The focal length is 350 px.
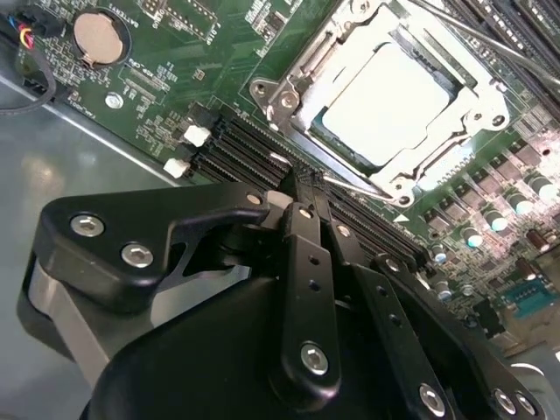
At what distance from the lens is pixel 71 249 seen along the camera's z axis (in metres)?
0.065

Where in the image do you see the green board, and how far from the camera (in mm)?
[174, 53], 149 mm

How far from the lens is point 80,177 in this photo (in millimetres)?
156

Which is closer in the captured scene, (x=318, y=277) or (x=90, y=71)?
(x=318, y=277)

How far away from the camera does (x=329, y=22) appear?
0.441ft

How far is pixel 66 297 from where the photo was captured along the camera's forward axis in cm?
6.7

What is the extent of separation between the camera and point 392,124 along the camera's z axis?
15.4 cm

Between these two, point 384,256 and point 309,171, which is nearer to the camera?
point 384,256

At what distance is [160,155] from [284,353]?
0.143 meters

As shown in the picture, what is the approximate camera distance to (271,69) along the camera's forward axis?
0.151 m

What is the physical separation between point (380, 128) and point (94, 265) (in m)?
0.129

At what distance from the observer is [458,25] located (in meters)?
0.134

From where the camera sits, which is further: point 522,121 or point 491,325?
point 491,325

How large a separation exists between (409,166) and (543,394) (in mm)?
139

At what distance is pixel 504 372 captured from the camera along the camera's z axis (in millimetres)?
86

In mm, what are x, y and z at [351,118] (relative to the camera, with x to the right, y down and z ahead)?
(32, -40, 153)

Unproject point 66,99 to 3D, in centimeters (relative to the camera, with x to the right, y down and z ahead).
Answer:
(-10.0, -5.2, 16.3)

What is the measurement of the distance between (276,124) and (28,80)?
11.2 centimetres
